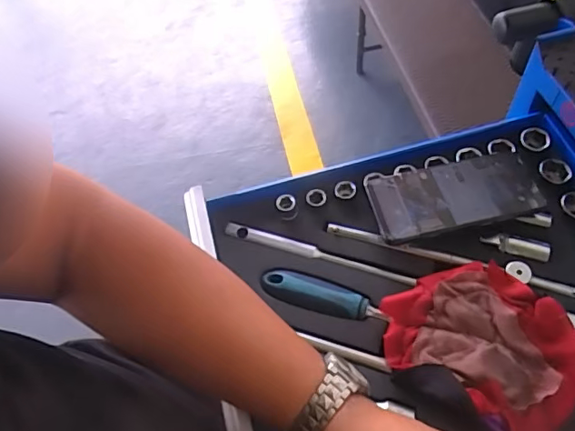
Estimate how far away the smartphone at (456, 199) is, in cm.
50.5
